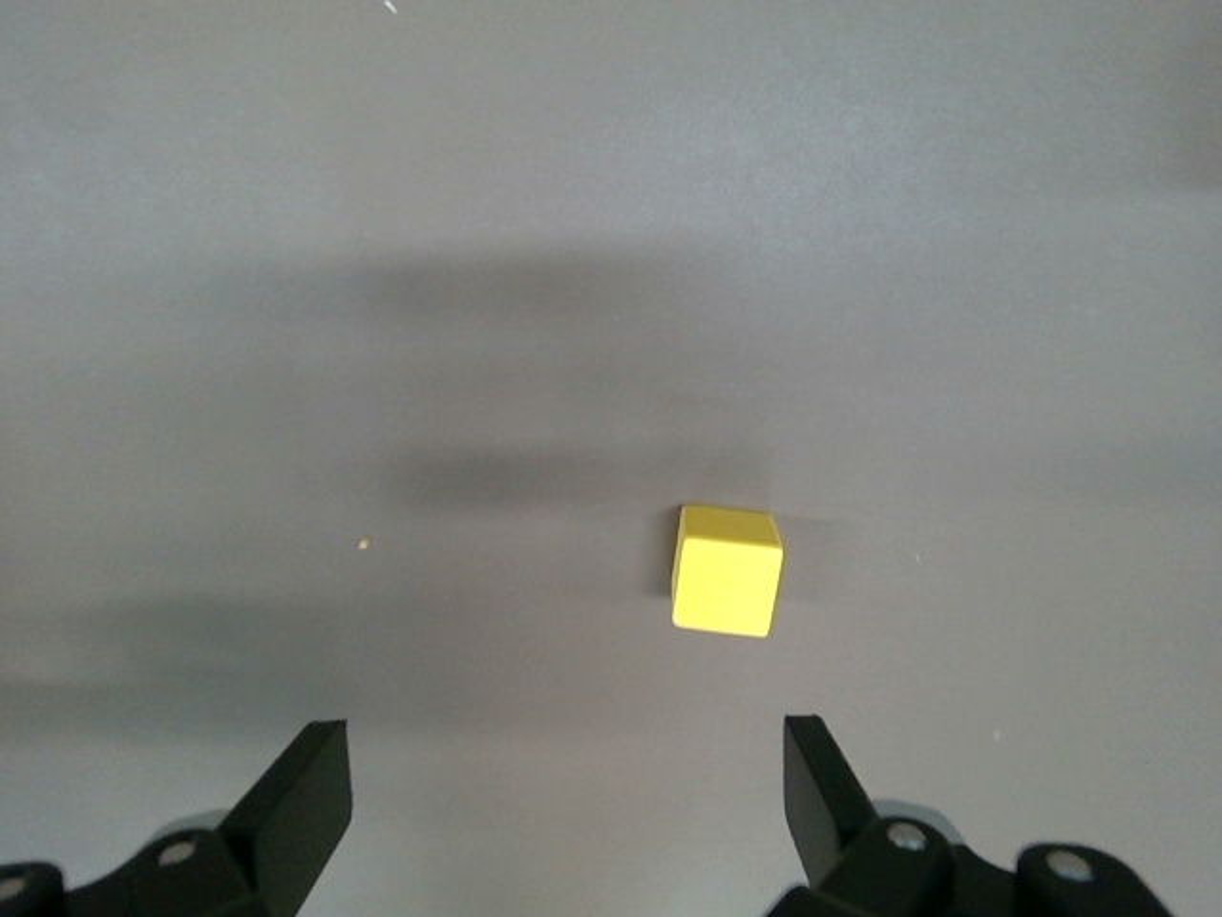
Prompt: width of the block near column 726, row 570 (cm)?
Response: Probably around 5.3 cm.

